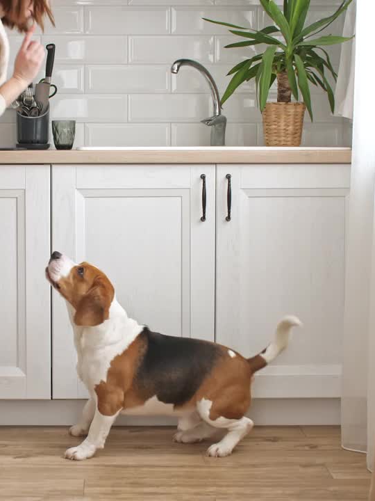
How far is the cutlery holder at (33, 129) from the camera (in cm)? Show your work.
Edges: (46, 110), (46, 149)
Real size ≈ 13.8 cm
Size in pixels = 149 - 110 = 39 px
Focal length ≈ 780 px
Distance = focal length · real size / size in pixels = 780 · 13.8 / 39 = 276.0 cm
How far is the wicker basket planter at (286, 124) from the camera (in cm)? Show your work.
Edges: (283, 102), (283, 146)
Real size ≈ 15.7 cm
Size in pixels = 146 - 102 = 44 px
Distance = focal length · real size / size in pixels = 780 · 15.7 / 44 = 278.3 cm
